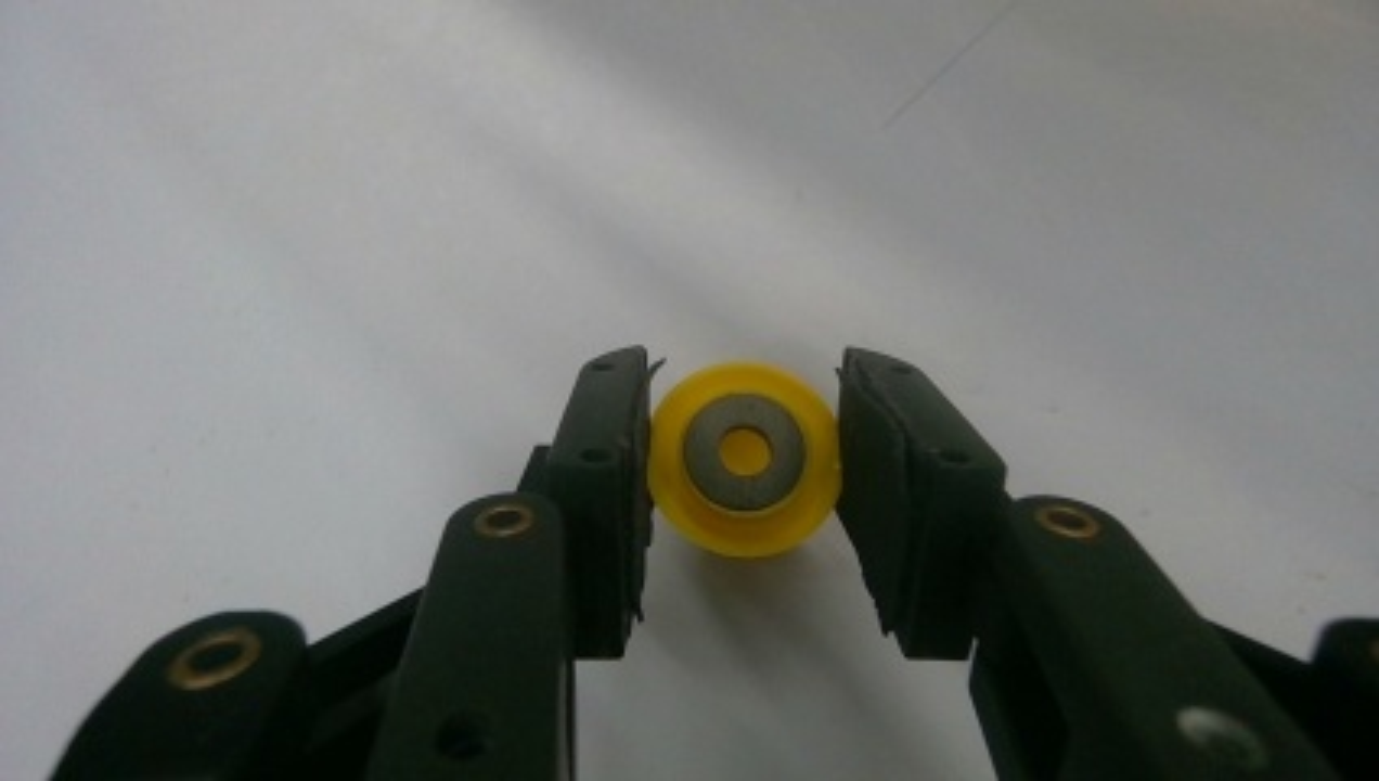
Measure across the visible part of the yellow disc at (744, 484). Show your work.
Physical span ≈ 2.4 cm
Edge pixels: (744, 366), (744, 554)
Apparent span = 554 − 366 = 188 px
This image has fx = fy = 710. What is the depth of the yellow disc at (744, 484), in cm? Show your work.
Distance = focal length × physical span / apparent span = 710 × 2.4 / 188 = 9.1 cm
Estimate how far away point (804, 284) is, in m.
0.147
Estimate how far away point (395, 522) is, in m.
0.127
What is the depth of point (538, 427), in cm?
13.5
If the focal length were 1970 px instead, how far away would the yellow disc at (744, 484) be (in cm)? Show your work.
Distance = focal length × physical span / apparent span = 1970 × 2.4 / 188 = 25.1 cm
